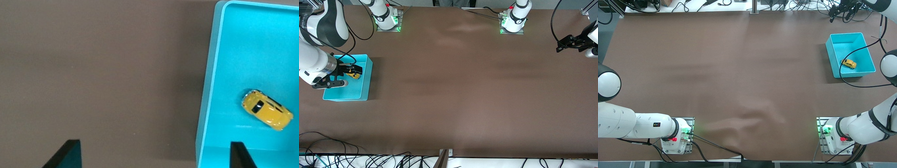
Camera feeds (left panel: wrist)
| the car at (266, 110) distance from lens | 19 inches. |
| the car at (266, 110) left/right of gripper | Right. |
